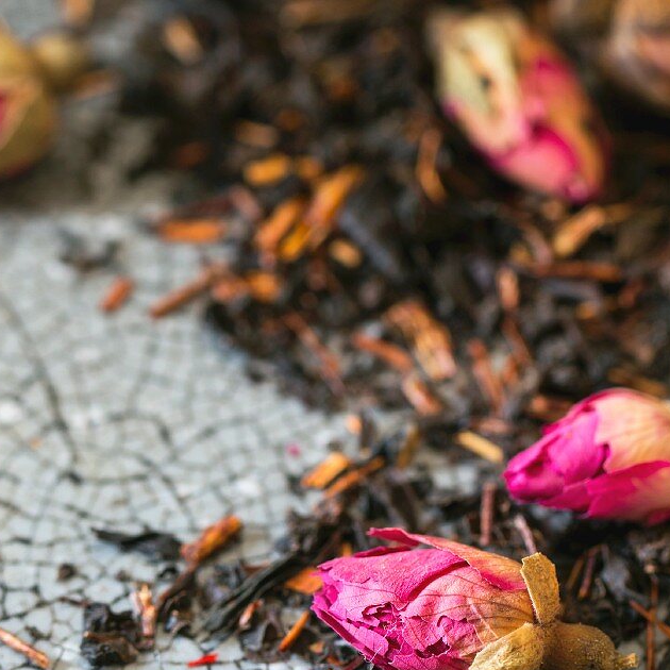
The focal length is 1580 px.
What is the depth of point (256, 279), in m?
0.142
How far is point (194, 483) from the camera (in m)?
0.126
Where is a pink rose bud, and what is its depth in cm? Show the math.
Pixel: (459, 621)
Edge pixels: (321, 578), (633, 666)
Size in the image = √((633 - 321)² + (666 - 578)²) = 324 px
Real size ≈ 2.2 cm
Depth = focal length × real size / size in the image = 1580 × 2.2 / 324 = 10.7 cm
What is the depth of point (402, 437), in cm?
12.8
